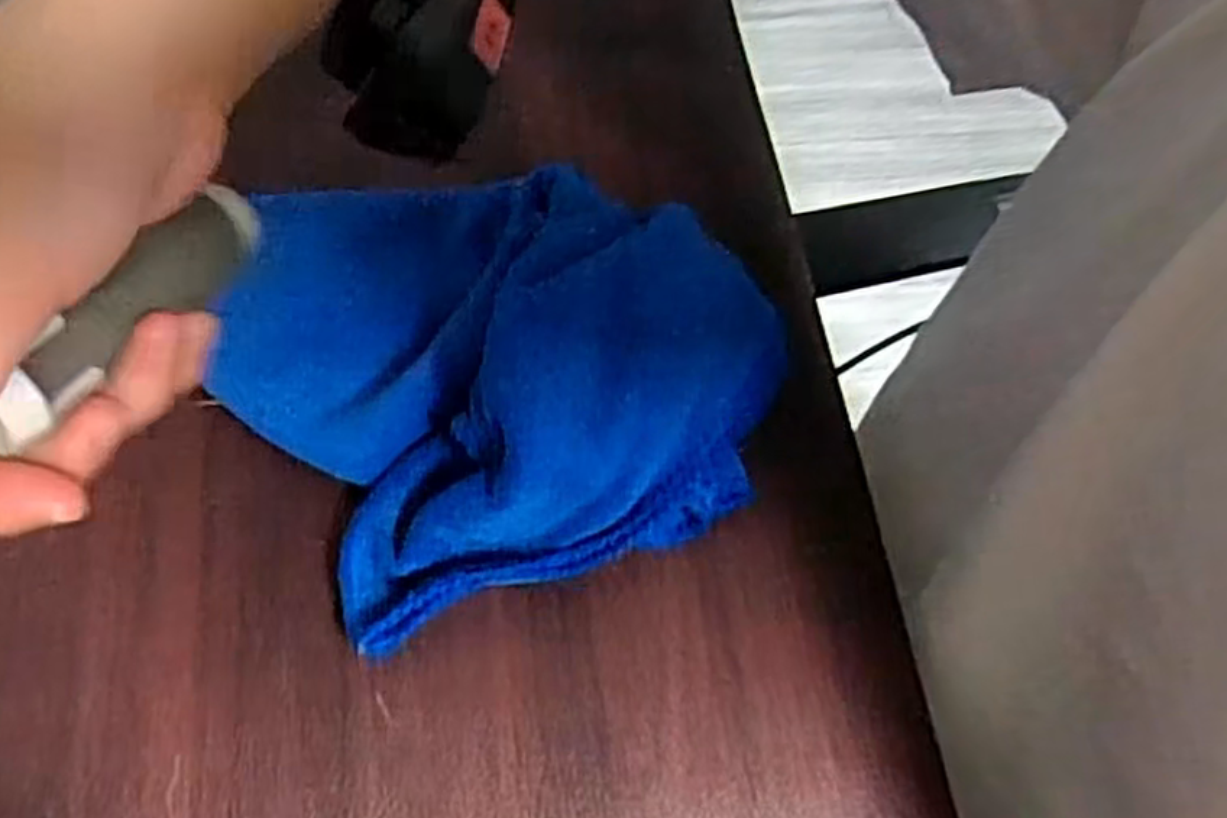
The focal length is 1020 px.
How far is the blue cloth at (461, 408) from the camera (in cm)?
34.8
